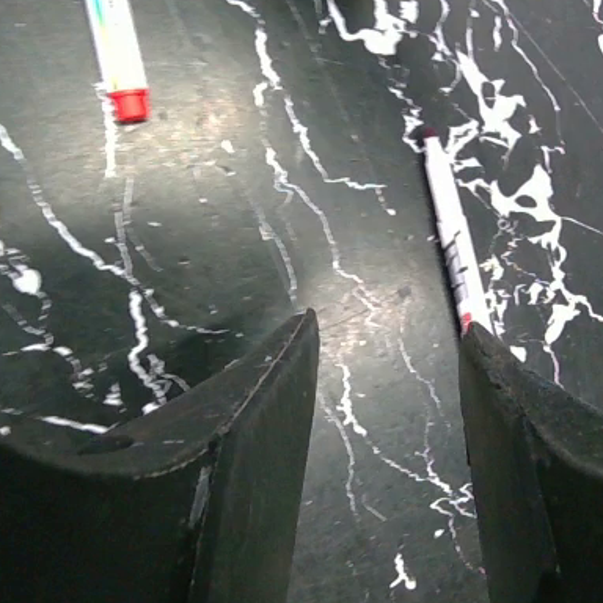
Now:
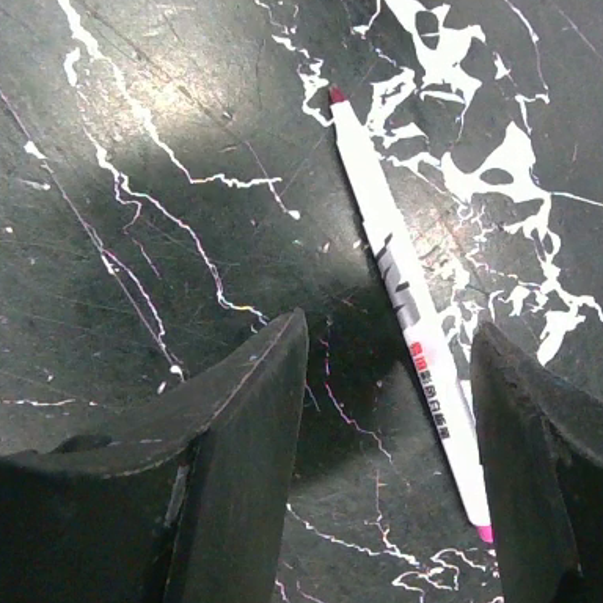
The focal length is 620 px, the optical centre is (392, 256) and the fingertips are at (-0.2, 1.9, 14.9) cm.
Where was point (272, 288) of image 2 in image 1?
[372, 263]
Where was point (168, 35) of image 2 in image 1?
[323, 79]
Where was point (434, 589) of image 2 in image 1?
[460, 515]
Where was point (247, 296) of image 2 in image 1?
[354, 267]
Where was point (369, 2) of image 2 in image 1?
[452, 72]
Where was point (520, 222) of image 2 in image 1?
[539, 235]
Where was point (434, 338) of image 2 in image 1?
[479, 311]
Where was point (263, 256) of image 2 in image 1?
[368, 239]
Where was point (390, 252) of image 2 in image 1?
[456, 244]
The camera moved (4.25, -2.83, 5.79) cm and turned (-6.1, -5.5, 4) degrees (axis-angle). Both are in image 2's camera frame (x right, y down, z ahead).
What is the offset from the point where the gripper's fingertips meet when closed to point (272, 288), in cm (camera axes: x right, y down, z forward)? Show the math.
Same point in image 1: (372, 263)
Lens distortion: small
With the camera's turn undone = (372, 263) rotated by (6.1, 5.5, -4) degrees = (430, 196)
Disparity in x = 430 - 272 = 158 px
Pixels from centre = 430 - 392 = 38 px
Depth = (focal length * move right - pixels from centre * move ahead) / disparity = (620 * 4.25 - 38 * 5.79) / 158 = (2635 - 220.02) / 158 = 2414.98 / 158 = 15.3 cm
Right of the camera = (x - centre x) * depth / focal length = (272 - 392) * 15.3 / 620 = -3.0 cm
Down from the camera = (y - centre y) * depth / focal length = (288 - 256) * 15.3 / 620 = 0.8 cm
Offset = (right, down, depth) - fingertips = (-3.0, 0.8, 15.3) - (-0.2, 1.9, 14.9) = (-2.8, -1.1, 0.4) cm
Between the fingers? maybe
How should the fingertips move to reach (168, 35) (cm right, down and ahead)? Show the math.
Same point in image 1: (323, 79)
Lens distortion: small
With the camera's turn undone = (323, 79) rotated by (6.1, 5.5, -4) degrees = (367, 10)
Disparity in x = 367 - 168 = 199 px
Pixels from centre = 367 - 392 = -25 px
Depth = (focal length * move right - pixels from centre * move ahead) / disparity = (620 * 4.25 - (-25) * 5.79) / 199 = (2635 - (-144.75)) / 199 = 2779.75 / 199 = 14.0 cm
Right of the camera = (x - centre x) * depth / focal length = (168 - 392) * 14.0 / 620 = -5.1 cm
Down from the camera = (y - centre y) * depth / focal length = (35 - 256) * 14.0 / 620 = -5.0 cm
Offset = (right, down, depth) - fingertips = (-5.1, -5.0, 14.0) - (-0.2, 1.9, 14.9) = (-4.9, -6.9, -0.9) cm
Between the fingers? no
